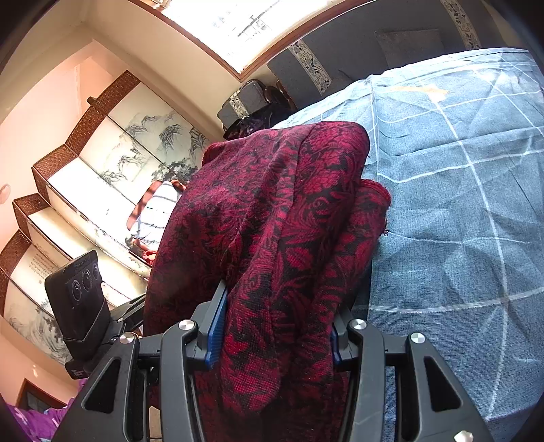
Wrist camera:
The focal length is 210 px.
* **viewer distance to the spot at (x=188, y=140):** 198.7 cm
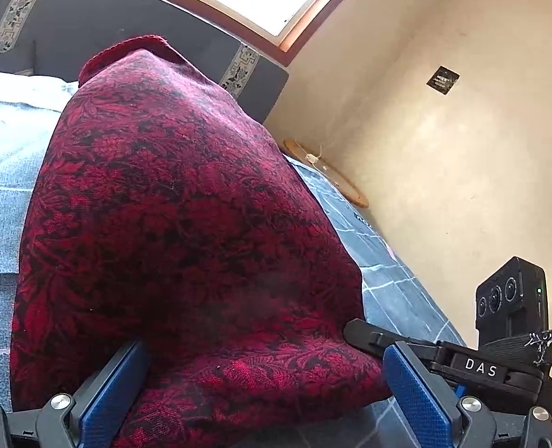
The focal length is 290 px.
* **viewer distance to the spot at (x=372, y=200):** 176.8 cm
